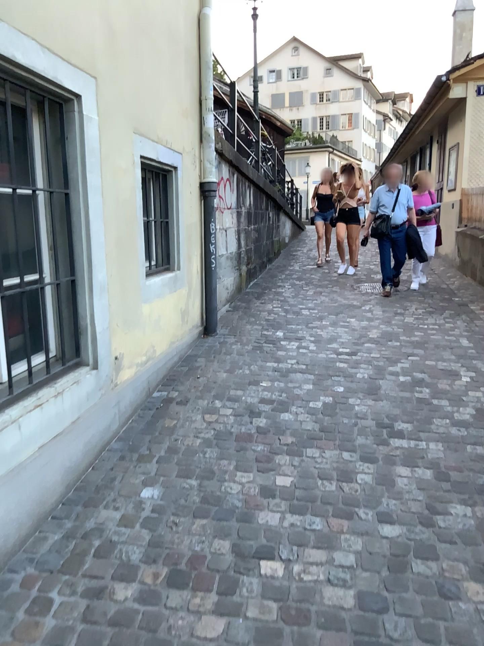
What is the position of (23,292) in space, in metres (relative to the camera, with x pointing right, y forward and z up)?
(-1.00, 2.46, 0.11)

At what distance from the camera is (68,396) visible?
98.4 inches

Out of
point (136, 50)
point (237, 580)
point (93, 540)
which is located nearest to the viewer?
point (237, 580)

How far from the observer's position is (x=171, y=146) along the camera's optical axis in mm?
3936

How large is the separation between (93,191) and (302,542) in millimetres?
1902

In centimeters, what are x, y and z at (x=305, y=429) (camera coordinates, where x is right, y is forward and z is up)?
(36, 305, -64)

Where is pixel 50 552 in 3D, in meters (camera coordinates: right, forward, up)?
(-0.72, 2.03, -0.89)

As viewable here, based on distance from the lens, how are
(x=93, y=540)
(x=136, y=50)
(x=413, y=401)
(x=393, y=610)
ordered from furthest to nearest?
(x=413, y=401) → (x=136, y=50) → (x=93, y=540) → (x=393, y=610)

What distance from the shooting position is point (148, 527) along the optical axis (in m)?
2.17

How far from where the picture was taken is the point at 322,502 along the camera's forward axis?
7.70 ft

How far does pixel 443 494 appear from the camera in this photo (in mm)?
2410

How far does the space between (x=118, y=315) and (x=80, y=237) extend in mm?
539

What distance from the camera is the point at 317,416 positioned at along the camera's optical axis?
127 inches

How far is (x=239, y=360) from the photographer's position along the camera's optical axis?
4215 mm

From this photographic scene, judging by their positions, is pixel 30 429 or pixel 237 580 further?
pixel 30 429

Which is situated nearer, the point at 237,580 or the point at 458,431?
the point at 237,580

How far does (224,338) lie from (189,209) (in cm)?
118

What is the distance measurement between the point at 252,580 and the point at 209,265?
332 centimetres

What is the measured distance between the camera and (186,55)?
4191 millimetres

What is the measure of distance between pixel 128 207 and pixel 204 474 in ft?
5.23

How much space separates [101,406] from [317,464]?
3.81ft

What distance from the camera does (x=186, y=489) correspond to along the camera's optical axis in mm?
2439
